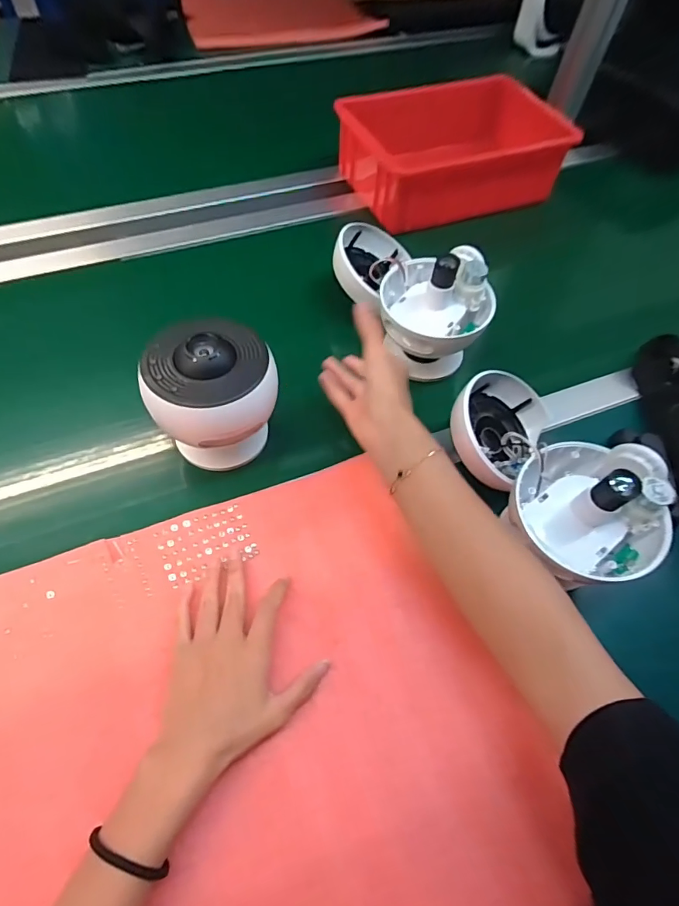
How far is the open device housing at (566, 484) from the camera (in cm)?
38.6
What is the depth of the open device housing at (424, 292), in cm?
50.4
